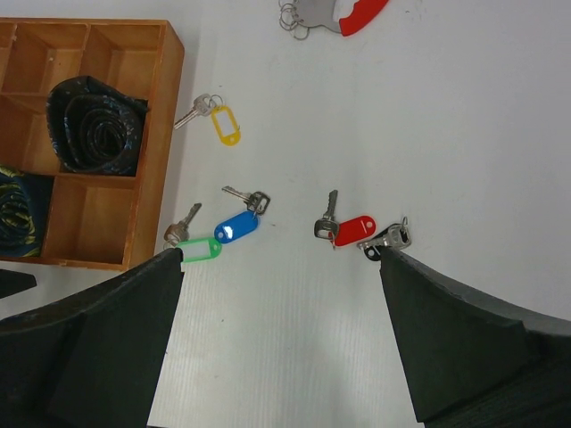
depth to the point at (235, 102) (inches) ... 15.1
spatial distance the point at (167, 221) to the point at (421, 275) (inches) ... 12.2
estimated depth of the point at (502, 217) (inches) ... 13.4
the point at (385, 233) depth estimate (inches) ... 13.6
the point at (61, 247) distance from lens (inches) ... 13.4
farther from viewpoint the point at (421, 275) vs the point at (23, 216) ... point at (23, 216)
